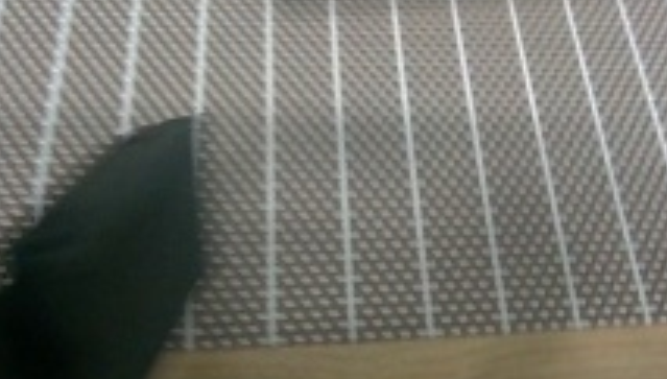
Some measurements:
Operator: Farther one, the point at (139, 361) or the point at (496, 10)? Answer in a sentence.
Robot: Measured from the camera, the farther of the point at (139, 361) and the point at (496, 10) is the point at (496, 10).
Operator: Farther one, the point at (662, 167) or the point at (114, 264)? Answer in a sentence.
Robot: Measured from the camera, the farther of the point at (662, 167) and the point at (114, 264) is the point at (662, 167).
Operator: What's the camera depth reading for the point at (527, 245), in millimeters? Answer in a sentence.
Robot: Looking through the camera, the point at (527, 245) is about 119 mm away.
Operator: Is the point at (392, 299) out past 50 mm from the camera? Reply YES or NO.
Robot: YES.
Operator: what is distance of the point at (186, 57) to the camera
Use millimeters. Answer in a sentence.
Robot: In camera coordinates, the point at (186, 57) has a depth of 131 mm.
